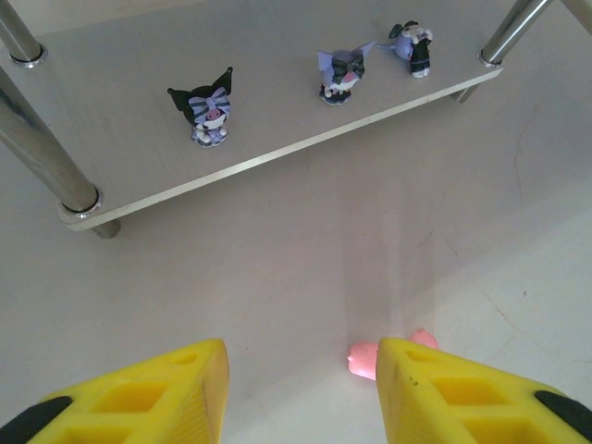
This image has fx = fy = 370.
(1) Which side of the image centre has room free of the striped purple bow, right or left?
A: right
B: left
Solution: A
(2) Without any mirroring error, which side of the gripper does the striped purple bow show up on in the camera image, right or left?
A: right
B: left
Solution: B
